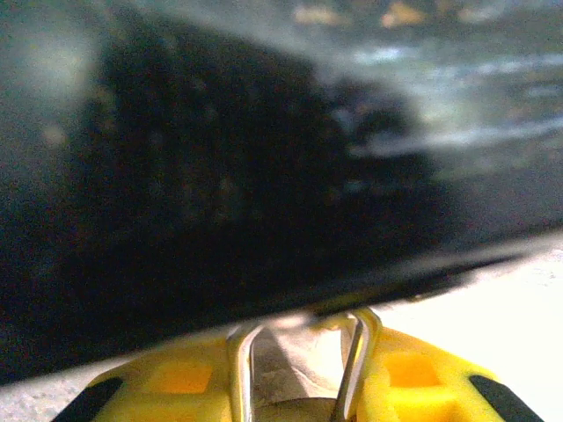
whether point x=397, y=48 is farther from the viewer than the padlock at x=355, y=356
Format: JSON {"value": true}
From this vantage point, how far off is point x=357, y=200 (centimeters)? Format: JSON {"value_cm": 11.5}
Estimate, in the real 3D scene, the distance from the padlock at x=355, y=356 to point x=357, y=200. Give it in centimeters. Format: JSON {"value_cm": 5.6}
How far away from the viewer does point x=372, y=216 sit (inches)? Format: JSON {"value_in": 4.5}
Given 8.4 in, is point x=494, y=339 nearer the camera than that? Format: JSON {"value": true}
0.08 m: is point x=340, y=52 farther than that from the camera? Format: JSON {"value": true}
